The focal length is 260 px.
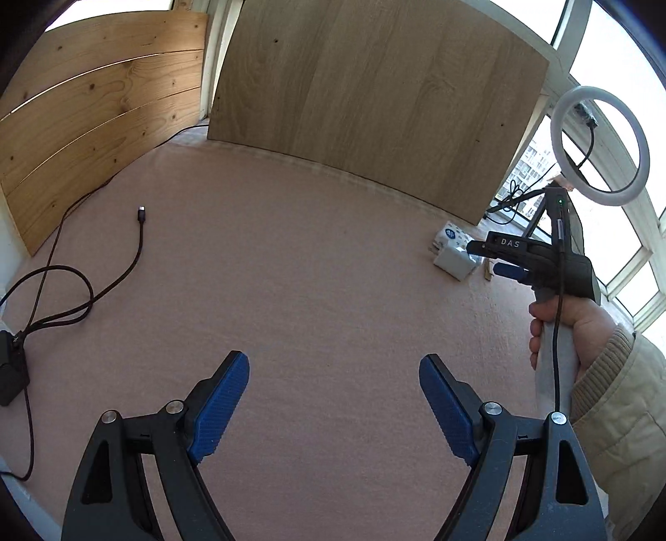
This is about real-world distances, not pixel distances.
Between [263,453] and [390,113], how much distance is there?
46.0cm

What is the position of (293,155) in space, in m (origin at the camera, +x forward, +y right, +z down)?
(0.403, -0.071, -0.222)

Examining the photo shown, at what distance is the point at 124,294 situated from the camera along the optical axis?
17.3 centimetres

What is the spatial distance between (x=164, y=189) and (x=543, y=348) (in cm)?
47.1

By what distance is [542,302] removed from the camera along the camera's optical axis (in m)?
0.193

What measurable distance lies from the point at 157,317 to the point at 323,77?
40.5 centimetres

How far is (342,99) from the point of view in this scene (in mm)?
336

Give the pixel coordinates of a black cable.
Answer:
(140,244)

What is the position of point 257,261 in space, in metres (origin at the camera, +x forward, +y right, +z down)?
(0.240, -0.074, -0.021)

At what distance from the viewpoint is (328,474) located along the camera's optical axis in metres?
0.141

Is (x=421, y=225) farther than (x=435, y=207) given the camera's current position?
No

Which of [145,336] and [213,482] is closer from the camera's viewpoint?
[213,482]

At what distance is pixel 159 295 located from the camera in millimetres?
186

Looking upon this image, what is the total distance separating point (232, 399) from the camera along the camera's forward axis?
0.292ft

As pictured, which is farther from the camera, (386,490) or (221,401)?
(386,490)

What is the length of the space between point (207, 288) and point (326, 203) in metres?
0.197

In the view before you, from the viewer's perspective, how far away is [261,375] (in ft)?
0.572

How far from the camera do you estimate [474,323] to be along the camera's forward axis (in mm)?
271
